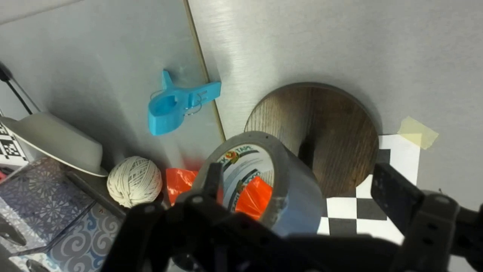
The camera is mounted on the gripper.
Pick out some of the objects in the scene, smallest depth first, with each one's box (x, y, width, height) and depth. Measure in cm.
blue plastic clip: [148, 70, 73, 66], 28.0 cm
yellow masking tape piece: [397, 116, 42, 34], 32.4 cm
round wooden board: [245, 83, 133, 114], 34.0 cm
white bowl: [0, 113, 108, 63], 36.4 cm
white twine ball: [107, 156, 55, 52], 40.5 cm
black and white checkerboard: [318, 134, 102, 110], 40.5 cm
patterned box: [0, 158, 93, 97], 41.6 cm
orange plastic bag: [166, 168, 32, 38], 42.1 cm
patterned box: [10, 204, 111, 68], 47.2 cm

